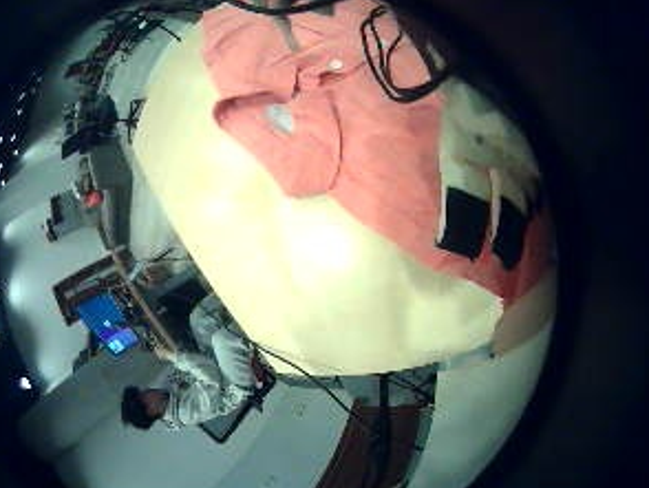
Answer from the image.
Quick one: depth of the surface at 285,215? From the lens, the surface at 285,215 is about 208 mm away.
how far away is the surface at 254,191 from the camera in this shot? The z-distance from the camera to the surface at 254,191 is 206 mm.
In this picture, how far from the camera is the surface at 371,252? The photo places the surface at 371,252 at a depth of 199 mm.
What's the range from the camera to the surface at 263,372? The distance between the lens and the surface at 263,372 is 914 mm.
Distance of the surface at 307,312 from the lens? Seen from the camera, the surface at 307,312 lies at a depth of 249 mm.
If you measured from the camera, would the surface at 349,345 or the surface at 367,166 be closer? In the depth comparison of the surface at 349,345 and the surface at 367,166, the closer one is the surface at 367,166.
